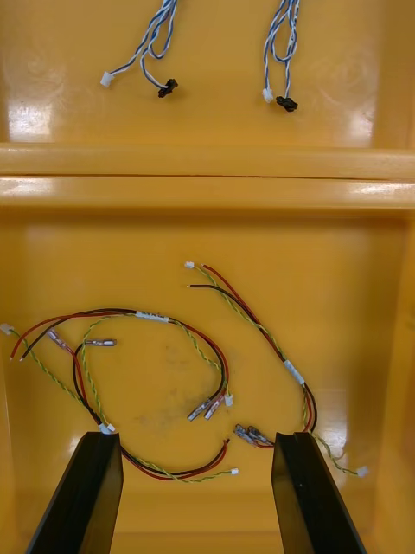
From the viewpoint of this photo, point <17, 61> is 218 millimeters away.
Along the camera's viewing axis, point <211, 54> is 220 millimeters out.
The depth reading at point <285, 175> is 174 millimeters.
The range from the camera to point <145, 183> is 173 millimeters.
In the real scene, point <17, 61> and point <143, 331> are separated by 198 millimeters, point to point.
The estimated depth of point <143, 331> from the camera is 252 millimeters.
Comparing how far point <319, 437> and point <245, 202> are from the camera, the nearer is point <245, 202>.
